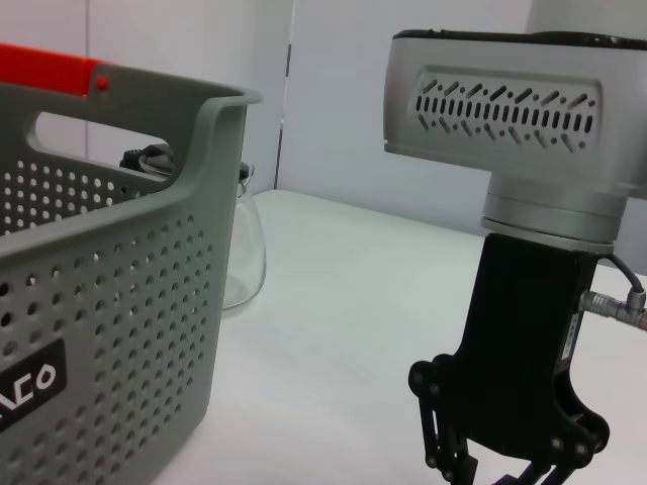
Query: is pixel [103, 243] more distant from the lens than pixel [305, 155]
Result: no
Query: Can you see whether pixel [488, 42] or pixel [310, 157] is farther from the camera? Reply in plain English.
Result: Pixel [310, 157] is the farther one.
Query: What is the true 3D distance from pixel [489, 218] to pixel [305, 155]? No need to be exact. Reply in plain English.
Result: 0.70 metres or so.
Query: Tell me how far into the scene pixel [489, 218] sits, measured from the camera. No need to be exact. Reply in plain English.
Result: Roughly 0.24 metres from the viewpoint.
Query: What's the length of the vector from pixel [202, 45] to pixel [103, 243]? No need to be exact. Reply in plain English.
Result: I'd say 0.53 metres.
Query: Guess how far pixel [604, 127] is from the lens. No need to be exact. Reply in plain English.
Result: The depth is 0.21 metres.
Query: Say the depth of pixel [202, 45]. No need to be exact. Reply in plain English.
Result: It's about 0.70 metres away.
